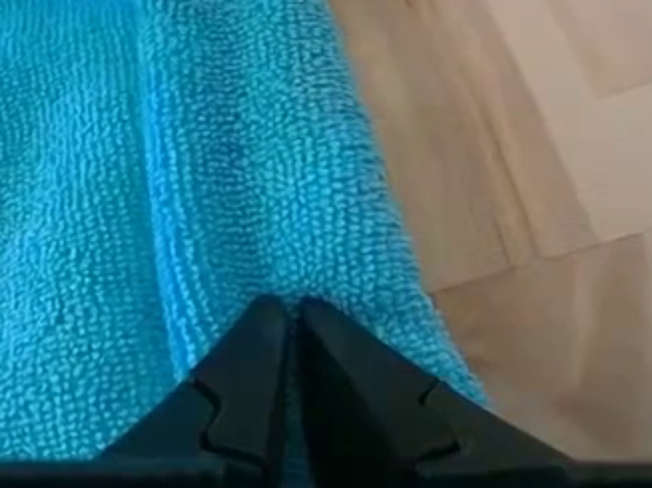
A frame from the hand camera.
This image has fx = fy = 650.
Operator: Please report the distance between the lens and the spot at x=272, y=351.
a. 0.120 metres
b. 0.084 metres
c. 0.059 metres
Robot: b. 0.084 metres
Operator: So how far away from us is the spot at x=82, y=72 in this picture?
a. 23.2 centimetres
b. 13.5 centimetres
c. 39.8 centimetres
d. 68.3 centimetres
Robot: b. 13.5 centimetres
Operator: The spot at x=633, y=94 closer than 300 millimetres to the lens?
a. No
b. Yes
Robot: b. Yes
